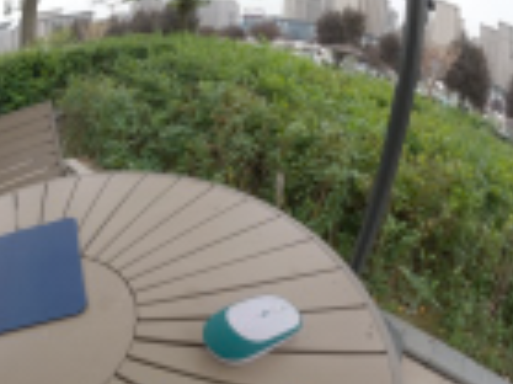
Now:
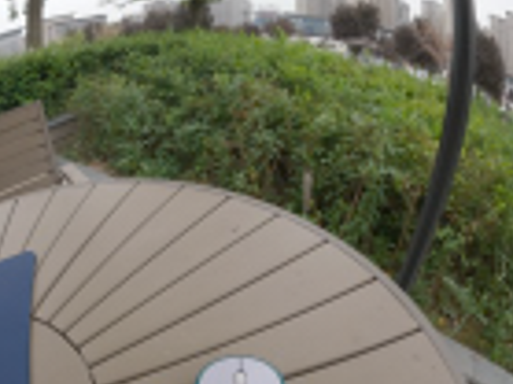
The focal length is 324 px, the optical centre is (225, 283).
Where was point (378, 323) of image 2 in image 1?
[311, 263]
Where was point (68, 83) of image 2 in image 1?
[59, 81]
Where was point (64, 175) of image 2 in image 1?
[68, 168]
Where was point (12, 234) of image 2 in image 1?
[50, 206]
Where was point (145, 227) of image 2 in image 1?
[155, 203]
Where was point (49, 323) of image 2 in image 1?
[95, 258]
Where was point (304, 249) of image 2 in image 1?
[265, 220]
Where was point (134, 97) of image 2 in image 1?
[123, 99]
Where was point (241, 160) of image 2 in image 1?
[220, 161]
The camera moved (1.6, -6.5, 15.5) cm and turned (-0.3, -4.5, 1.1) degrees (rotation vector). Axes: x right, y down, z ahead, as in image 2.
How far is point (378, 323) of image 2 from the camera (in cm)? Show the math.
In image 1: (311, 263)
Lens distortion: too large to triangulate
Depth ≈ 25.4 cm
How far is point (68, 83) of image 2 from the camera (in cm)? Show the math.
In image 1: (59, 81)
Lens distortion: too large to triangulate
Depth ≈ 252.6 cm
